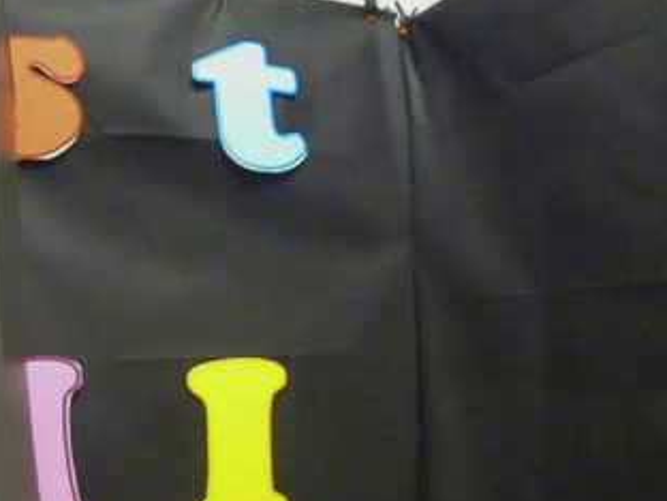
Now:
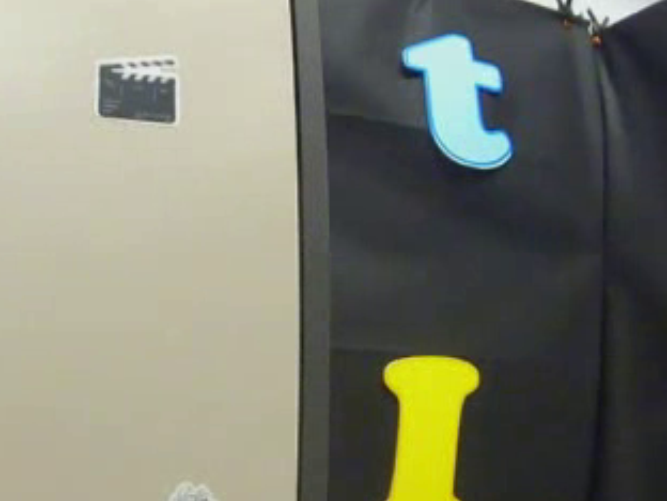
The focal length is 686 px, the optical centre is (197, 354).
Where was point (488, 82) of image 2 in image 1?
[282, 85]
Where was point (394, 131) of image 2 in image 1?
[181, 144]
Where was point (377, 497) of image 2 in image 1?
[193, 498]
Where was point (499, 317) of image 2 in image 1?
[305, 314]
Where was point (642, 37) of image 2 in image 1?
[446, 24]
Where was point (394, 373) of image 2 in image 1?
[197, 378]
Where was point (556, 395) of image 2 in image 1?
[373, 384]
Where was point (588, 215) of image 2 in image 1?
[395, 205]
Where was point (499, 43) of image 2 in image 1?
[297, 45]
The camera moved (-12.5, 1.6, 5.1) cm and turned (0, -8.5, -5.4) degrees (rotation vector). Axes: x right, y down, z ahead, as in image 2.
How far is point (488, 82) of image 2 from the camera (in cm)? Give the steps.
Match in image 1: (282, 85)
Lens distortion: too large to triangulate
Estimated depth: about 93.2 cm
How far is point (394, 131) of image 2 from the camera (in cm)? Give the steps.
Match in image 1: (181, 144)
Lens distortion: too large to triangulate
Estimated depth: about 90.5 cm
